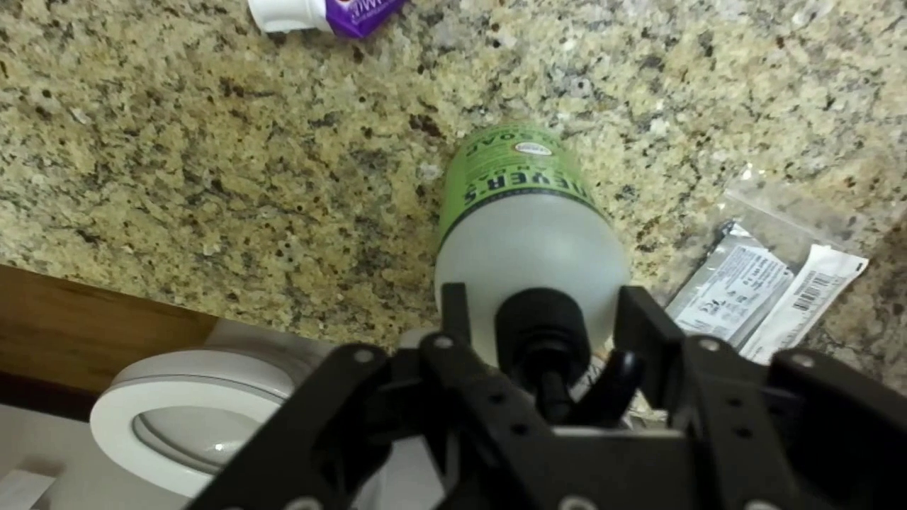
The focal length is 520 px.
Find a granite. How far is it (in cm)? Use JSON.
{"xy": [224, 154], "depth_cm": 27.6}
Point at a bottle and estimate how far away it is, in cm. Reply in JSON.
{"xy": [530, 248], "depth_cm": 16.1}
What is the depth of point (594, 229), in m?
0.169
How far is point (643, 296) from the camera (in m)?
0.157
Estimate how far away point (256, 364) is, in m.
0.980
